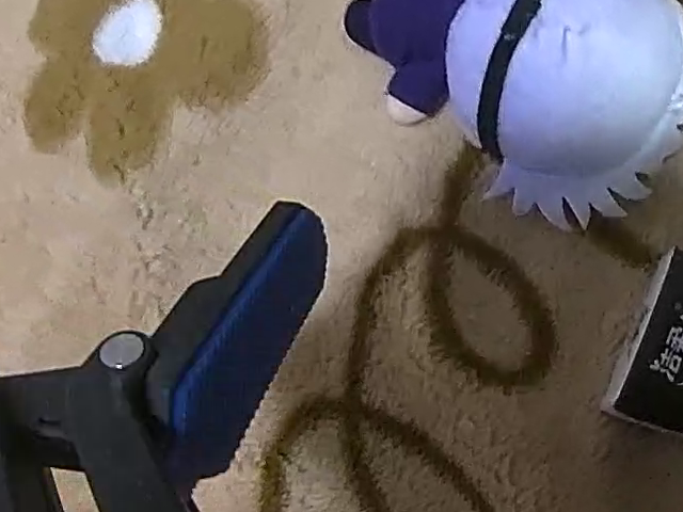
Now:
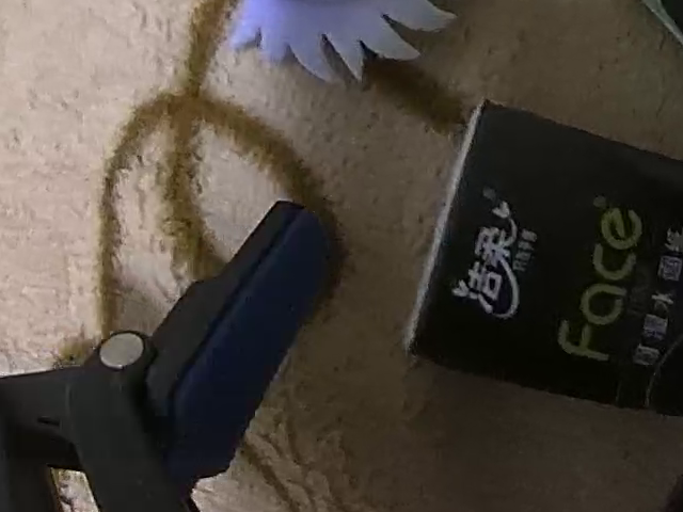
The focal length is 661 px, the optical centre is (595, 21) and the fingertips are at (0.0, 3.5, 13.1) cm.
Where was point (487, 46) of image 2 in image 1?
[670, 211]
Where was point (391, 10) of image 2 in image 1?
[614, 185]
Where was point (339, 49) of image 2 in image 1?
[574, 208]
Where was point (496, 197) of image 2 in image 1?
[682, 308]
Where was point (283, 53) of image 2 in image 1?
[530, 208]
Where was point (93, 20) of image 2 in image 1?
[358, 162]
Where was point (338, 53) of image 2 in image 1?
[573, 211]
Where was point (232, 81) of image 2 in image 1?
[478, 221]
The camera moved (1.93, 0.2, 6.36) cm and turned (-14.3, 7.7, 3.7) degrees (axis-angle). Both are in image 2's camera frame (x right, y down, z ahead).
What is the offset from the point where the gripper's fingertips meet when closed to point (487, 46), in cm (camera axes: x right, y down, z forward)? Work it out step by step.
Same point in image 1: (670, 211)
Lens distortion: small
With the camera's turn undone = (670, 211) rotated by (14.3, -7.7, -3.7) degrees = (586, 38)
Disparity in x = 586 - 487 = 99 px
Pixels from centre = 586 - 595 = -9 px
Depth = (focal length × move right - pixels from centre × move ahead) / disparity = (661 × 1.93 - (-9) × 6.36) / 99 = (1275.73 - (-57.24)) / 99 = 1332.97 / 99 = 13.5 cm
Right of the camera = (x - centre x) × depth / focal length = (487 - 595) × 13.5 / 661 = -2.2 cm
Down from the camera = (y - centre y) × depth / focal length = (46 - 21) × 13.5 / 661 = 0.5 cm
Offset = (right, down, depth) - fingertips = (-2.2, 0.5, 13.5) - (0.0, 3.5, 13.1) = (-2.2, -3.0, 0.4) cm
Between the fingers? no
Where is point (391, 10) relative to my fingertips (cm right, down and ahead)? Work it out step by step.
Same point in image 1: (614, 185)
Lens distortion: small
With the camera's turn undone = (614, 185) rotated by (14.3, -7.7, -3.7) degrees = (530, 18)
Disparity in x = 530 - 391 = 139 px
Pixels from centre = 530 - 595 = -65 px
Depth = (focal length × move right - pixels from centre × move ahead) / disparity = (661 × 1.93 - (-65) × 6.36) / 139 = (1275.73 - (-413.4)) / 139 = 1689.13 / 139 = 12.2 cm
Right of the camera = (x - centre x) × depth / focal length = (391 - 595) × 12.2 / 661 = -3.8 cm
Down from the camera = (y - centre y) × depth / focal length = (10 - 21) × 12.2 / 661 = -0.2 cm
Offset = (right, down, depth) - fingertips = (-3.8, -0.2, 12.2) - (0.0, 3.5, 13.1) = (-3.8, -3.7, -0.9) cm
Between the fingers? no
